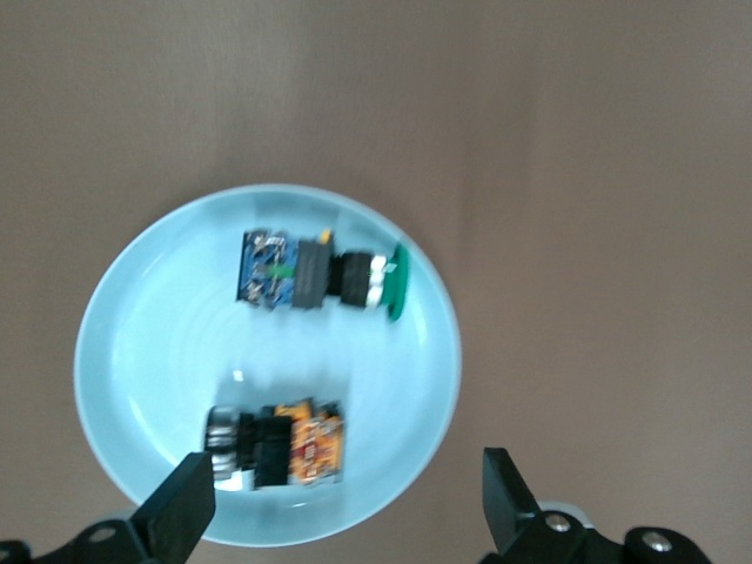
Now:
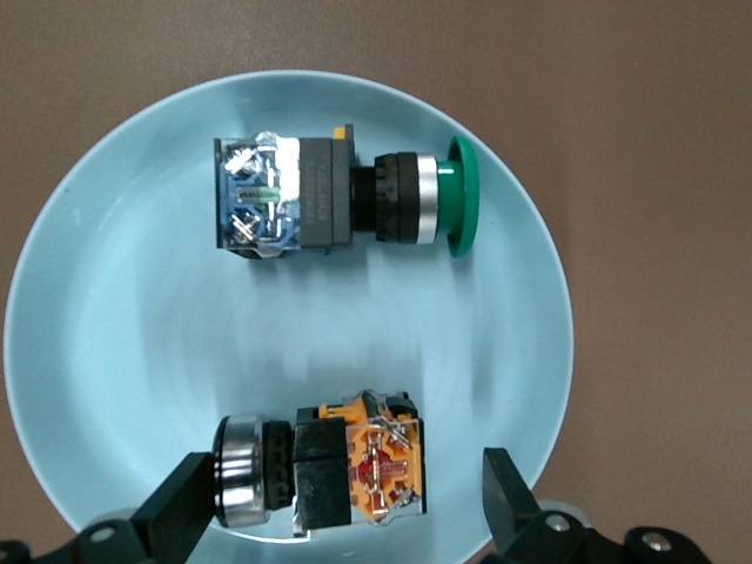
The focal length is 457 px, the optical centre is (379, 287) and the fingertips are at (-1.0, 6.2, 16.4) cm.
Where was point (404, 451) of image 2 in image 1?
[332, 441]
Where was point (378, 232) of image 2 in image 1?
[342, 297]
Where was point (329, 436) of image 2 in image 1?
[281, 427]
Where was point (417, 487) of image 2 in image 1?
[338, 464]
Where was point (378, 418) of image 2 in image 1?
[316, 419]
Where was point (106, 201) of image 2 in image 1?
[155, 253]
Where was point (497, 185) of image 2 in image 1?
[421, 280]
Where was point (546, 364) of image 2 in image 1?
[440, 395]
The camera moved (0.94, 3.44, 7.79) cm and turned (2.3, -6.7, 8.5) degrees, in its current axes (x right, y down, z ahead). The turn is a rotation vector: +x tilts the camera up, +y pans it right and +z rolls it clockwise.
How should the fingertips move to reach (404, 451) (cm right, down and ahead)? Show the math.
In image 1: (332, 441)
Lens distortion: small, but the shift is too small to rely on once the turn is undone
Estimated depth ≈ 14.7 cm
Right of the camera = (x - centre x) * depth / focal length = (404 - 379) * 14.7 / 457 = 0.8 cm
Down from the camera = (y - centre y) * depth / focal length = (451 - 287) * 14.7 / 457 = 5.3 cm
Offset = (right, down, depth) - fingertips = (0.8, 5.3, 14.7) - (-1.0, 6.2, 16.4) = (1.8, -0.9, -1.7) cm
Between the fingers? maybe
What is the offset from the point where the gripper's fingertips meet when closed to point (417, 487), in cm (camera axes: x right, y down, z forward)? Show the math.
In image 1: (338, 464)
Lens distortion: small
Without the rotation = (338, 464) rotated by (-2.3, 6.7, -8.5) degrees = (420, 486)
Parallax in x = 420 - 417 = 3 px, too small to triangulate
Estimated depth ≈ 14.7 cm
Right of the camera = (x - centre x) * depth / focal length = (417 - 379) * 14.7 / 457 = 1.2 cm
Down from the camera = (y - centre y) * depth / focal length = (487 - 287) * 14.7 / 457 = 6.4 cm
Offset = (right, down, depth) - fingertips = (1.2, 6.4, 14.7) - (-1.0, 6.2, 16.4) = (2.2, 0.2, -1.7) cm
Between the fingers? maybe
